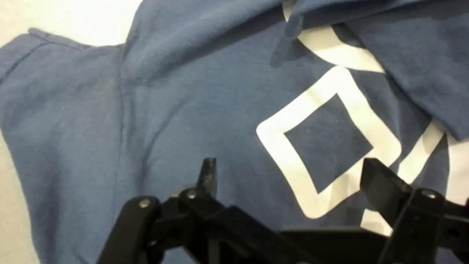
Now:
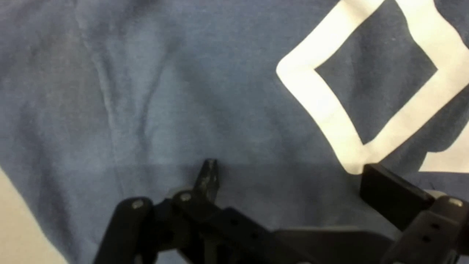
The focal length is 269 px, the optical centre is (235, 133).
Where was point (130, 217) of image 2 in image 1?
on the gripper
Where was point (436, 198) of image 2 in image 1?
on the gripper
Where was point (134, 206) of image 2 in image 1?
on the gripper
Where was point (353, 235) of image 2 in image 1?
on the gripper
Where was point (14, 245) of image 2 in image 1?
out of view
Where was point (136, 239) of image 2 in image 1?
on the gripper
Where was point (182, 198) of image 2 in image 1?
on the gripper
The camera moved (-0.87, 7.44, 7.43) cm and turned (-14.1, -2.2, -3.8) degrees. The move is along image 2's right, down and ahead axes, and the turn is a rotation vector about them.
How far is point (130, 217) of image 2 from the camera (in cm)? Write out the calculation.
In image 1: it moves with the camera, so can't triangulate
Depth by eye ~ 10.0 cm
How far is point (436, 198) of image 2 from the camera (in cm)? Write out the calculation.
In image 1: it moves with the camera, so can't triangulate
Depth by eye ~ 11.2 cm
